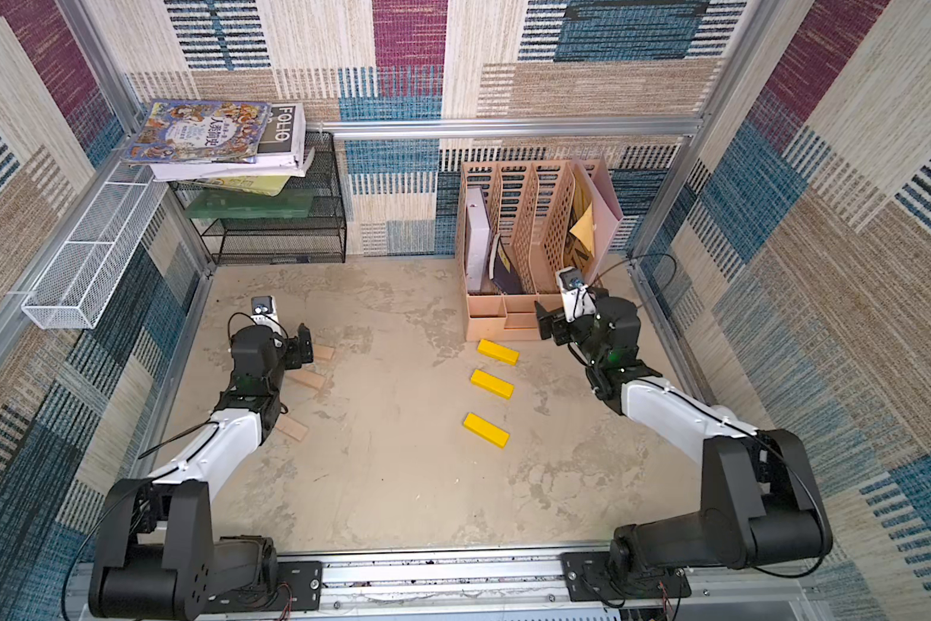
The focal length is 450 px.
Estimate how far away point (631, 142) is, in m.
1.01
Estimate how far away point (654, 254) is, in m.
1.20
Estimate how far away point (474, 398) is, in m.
0.97
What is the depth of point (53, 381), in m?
0.73
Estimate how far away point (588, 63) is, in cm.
87.2
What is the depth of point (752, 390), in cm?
86.8
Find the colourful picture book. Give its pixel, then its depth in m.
(168, 132), 0.830 m
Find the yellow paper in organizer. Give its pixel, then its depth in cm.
(583, 228), 92.3 cm
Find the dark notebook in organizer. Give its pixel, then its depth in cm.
(507, 275), 109.9 cm
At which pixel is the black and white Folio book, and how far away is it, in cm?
(282, 151), 81.4 cm
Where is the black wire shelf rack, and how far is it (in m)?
(320, 237), 1.212 m
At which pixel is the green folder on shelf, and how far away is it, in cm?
(287, 204), 102.0 cm
